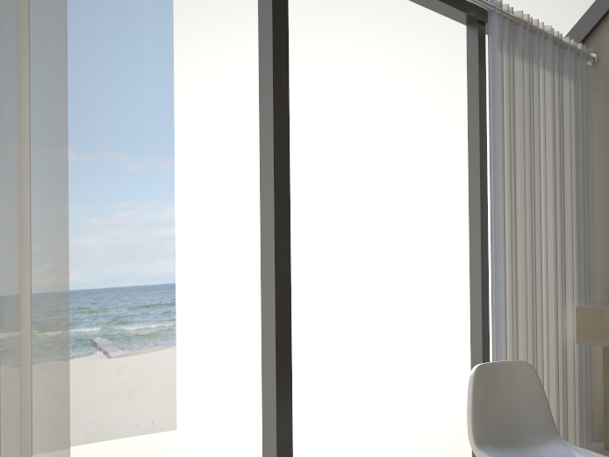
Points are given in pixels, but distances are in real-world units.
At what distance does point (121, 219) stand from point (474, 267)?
34.4 ft

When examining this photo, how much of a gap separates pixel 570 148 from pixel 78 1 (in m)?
10.7

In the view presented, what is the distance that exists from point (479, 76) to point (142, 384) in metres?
11.0

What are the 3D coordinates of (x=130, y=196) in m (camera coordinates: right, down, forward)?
(-2.96, -0.55, 13.20)

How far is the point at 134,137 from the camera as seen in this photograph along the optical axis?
43.5ft

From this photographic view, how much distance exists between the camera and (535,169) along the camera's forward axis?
3534 millimetres

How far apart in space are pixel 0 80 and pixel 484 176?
234cm

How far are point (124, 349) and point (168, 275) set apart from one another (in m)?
1.46

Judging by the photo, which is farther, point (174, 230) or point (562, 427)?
point (174, 230)

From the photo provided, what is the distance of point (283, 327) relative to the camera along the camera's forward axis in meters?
2.30

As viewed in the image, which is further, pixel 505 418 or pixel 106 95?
pixel 106 95

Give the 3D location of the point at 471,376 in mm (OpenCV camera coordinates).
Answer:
(587, 519, 2736)

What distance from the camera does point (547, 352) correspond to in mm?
3580

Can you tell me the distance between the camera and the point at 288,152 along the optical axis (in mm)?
2320

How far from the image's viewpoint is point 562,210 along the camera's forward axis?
3.80m

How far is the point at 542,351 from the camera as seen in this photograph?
353 cm

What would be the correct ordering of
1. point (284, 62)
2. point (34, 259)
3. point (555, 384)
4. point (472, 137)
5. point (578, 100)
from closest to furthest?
1. point (34, 259)
2. point (284, 62)
3. point (472, 137)
4. point (555, 384)
5. point (578, 100)

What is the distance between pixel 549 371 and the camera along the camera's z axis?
364cm

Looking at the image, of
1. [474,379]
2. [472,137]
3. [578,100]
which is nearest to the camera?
[474,379]

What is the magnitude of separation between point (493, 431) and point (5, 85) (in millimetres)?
2007

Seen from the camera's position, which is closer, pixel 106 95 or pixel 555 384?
pixel 555 384

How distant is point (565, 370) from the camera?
3.79 m

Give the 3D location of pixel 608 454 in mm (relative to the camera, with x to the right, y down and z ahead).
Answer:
(1541, 1145, 3954)
